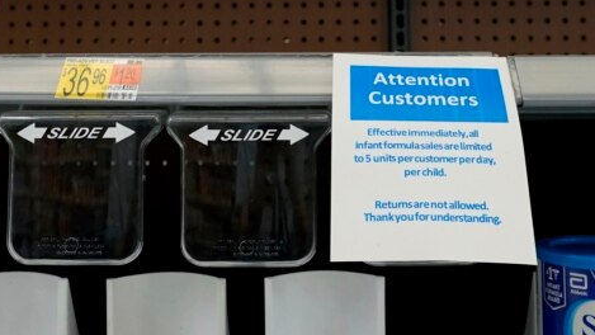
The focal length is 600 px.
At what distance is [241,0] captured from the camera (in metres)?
1.11

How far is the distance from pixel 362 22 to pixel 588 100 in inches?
21.3

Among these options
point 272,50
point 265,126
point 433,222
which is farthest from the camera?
point 272,50

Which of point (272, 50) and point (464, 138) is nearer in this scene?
point (464, 138)

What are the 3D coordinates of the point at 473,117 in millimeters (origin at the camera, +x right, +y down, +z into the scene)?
(179, -51, 607)

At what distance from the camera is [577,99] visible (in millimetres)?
630

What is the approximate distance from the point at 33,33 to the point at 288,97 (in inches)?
27.4

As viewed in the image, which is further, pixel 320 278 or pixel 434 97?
pixel 320 278

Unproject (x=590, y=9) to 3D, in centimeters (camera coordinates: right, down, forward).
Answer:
(54, -29, 110)

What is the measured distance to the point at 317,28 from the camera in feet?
3.61

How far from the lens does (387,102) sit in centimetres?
62

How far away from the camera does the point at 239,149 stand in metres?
0.82

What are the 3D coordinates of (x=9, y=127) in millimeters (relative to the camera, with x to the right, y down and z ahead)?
(-376, -52, 783)

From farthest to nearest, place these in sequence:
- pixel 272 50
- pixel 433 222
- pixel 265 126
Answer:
pixel 272 50, pixel 265 126, pixel 433 222

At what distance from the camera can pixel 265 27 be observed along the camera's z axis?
110 centimetres

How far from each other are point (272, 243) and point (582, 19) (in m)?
0.72

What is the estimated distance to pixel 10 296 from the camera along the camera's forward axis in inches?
33.0

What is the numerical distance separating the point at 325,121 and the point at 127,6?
533 millimetres

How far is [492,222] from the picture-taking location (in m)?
0.58

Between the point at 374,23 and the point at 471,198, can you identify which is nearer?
the point at 471,198

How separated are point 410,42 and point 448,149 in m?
0.55

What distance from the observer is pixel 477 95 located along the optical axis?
2.04 feet

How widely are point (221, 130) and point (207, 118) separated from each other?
24 mm
